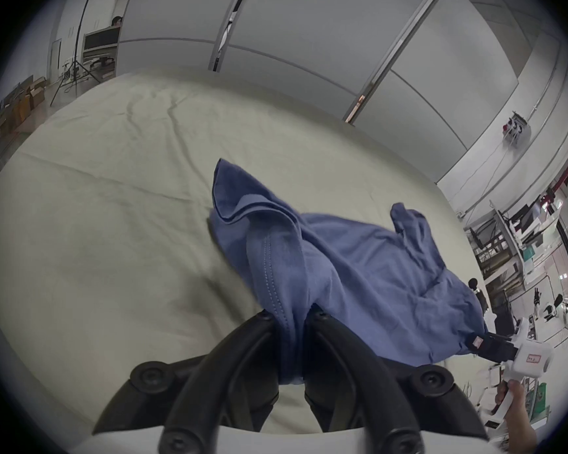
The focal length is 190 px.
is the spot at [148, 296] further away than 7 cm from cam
yes
